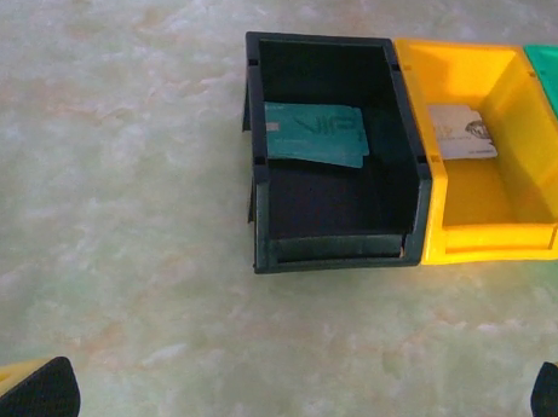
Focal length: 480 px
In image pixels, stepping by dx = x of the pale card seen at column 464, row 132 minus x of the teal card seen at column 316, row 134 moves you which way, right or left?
right

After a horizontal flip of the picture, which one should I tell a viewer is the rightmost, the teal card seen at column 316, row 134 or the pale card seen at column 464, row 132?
the teal card

